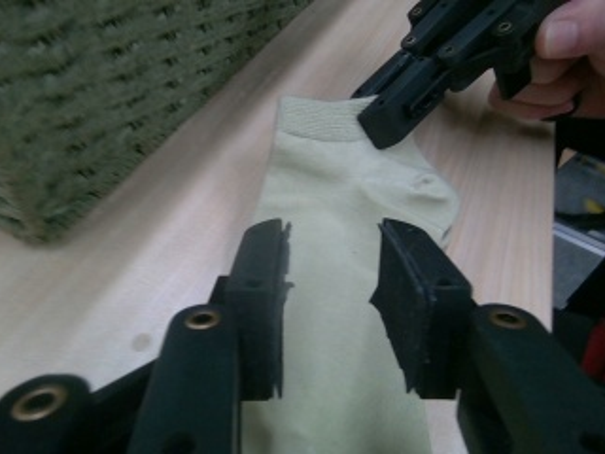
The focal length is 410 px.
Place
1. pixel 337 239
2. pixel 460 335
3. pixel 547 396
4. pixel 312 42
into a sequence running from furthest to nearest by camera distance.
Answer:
pixel 312 42, pixel 337 239, pixel 460 335, pixel 547 396

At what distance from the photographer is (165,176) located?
0.612 ft

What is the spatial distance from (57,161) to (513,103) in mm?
231

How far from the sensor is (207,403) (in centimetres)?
5.2

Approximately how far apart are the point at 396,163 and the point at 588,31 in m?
0.09

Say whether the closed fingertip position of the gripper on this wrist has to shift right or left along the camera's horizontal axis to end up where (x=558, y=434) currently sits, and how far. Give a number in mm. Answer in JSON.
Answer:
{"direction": "right", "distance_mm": 23}

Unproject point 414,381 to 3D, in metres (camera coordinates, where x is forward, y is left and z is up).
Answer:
(0.080, -0.022, -0.030)

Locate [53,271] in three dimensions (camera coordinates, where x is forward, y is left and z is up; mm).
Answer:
(149, 92, -16)

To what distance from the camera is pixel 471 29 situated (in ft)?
0.58

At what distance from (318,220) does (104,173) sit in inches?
3.57

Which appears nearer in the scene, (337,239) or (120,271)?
(120,271)

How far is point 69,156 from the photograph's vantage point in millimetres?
141

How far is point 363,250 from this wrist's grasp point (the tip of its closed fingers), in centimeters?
6.6

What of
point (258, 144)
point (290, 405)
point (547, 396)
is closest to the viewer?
point (547, 396)

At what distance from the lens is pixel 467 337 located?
0.07 metres

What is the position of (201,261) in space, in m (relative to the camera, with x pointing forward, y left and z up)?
(0.165, 0.041, -0.014)

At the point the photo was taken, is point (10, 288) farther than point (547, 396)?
Yes

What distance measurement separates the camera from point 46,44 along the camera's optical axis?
113 mm

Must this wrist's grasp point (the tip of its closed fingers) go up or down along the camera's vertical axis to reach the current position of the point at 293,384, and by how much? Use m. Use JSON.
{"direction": "down", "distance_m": 0.047}

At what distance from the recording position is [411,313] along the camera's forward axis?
0.266ft

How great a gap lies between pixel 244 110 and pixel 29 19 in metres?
0.13

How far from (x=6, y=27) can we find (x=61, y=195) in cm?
6.2

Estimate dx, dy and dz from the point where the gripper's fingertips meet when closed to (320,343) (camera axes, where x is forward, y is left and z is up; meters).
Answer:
(0.036, 0.001, -0.035)

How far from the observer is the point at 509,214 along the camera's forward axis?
226 millimetres

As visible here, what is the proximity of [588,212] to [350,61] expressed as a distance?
1317 mm

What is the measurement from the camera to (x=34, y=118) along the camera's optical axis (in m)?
0.12

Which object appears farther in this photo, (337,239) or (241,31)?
(241,31)
